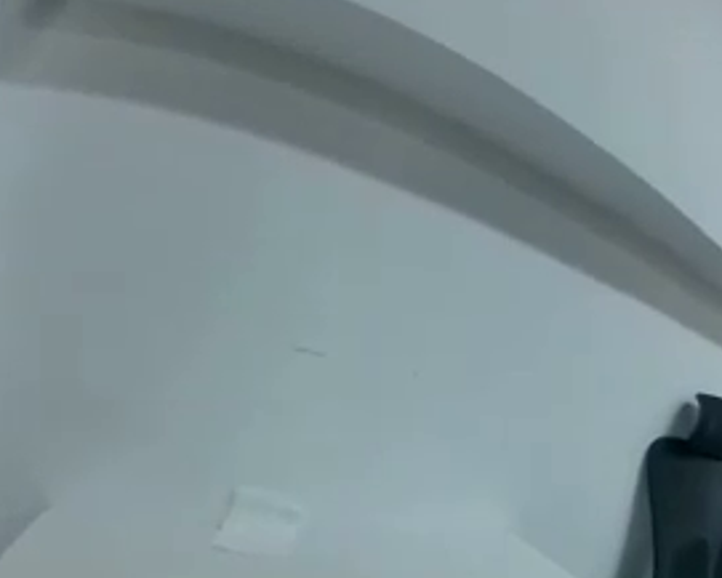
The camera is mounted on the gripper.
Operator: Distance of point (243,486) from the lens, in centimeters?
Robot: 56.9 cm
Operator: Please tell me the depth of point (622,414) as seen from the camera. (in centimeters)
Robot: 75.2 cm
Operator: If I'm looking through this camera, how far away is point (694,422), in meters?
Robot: 0.794 m
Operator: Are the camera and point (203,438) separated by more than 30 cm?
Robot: yes
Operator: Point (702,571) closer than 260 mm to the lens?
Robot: no
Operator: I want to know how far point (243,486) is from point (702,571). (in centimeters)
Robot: 109.9 cm
